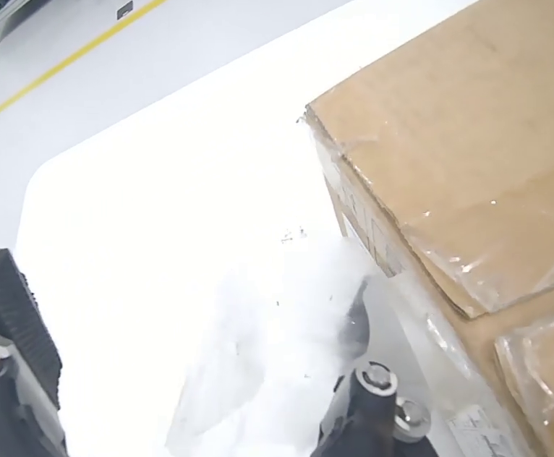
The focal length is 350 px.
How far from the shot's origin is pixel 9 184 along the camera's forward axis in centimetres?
161.7

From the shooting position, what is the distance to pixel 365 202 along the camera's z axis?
0.493 ft

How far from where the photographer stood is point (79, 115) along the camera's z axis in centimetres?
168.1

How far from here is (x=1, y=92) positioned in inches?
85.06

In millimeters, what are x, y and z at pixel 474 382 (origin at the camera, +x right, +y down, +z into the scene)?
(65, 51, 124)

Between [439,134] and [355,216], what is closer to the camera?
[439,134]

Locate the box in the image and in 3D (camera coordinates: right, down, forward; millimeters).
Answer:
(499, 168), at (76, -20, 139)

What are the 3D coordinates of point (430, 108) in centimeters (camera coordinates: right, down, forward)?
(6.0, -4.7, 15.7)

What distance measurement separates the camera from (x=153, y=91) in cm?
155.6

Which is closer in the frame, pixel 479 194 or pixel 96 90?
pixel 479 194

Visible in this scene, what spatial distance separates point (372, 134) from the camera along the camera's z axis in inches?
6.27

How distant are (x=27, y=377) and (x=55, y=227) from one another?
0.449 metres

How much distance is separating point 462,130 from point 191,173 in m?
0.310

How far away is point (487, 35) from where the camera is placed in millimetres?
166

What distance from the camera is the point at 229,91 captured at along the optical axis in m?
0.452

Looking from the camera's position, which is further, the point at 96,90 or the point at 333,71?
the point at 96,90

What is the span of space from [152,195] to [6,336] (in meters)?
0.356

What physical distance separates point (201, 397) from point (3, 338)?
247mm
